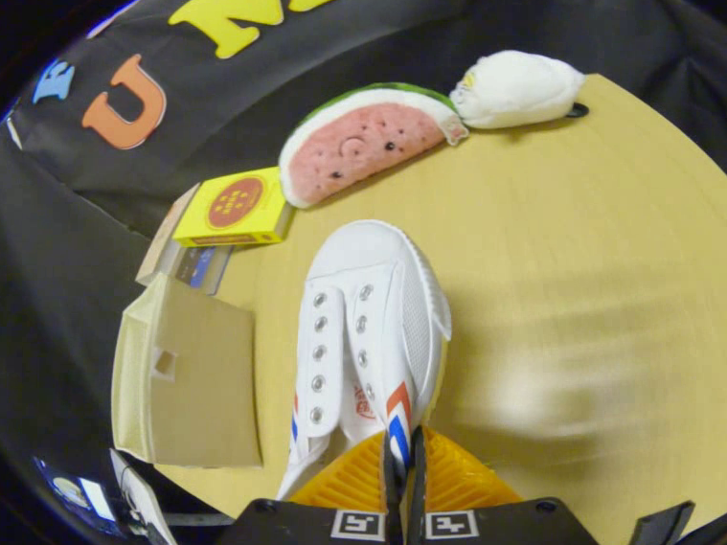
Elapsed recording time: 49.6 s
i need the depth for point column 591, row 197 26.5 centimeters
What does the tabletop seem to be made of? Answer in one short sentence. It seems to be made of light-colored wood or a wood-look laminate.
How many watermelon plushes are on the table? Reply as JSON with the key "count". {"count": 1}
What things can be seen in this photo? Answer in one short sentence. There is a white shoe, a watermelon plush, a white soft object, a yellow box, a cream bin and some colorful letters on dark cloth.
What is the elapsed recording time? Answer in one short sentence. The elapsed recording time is 49.6 s.
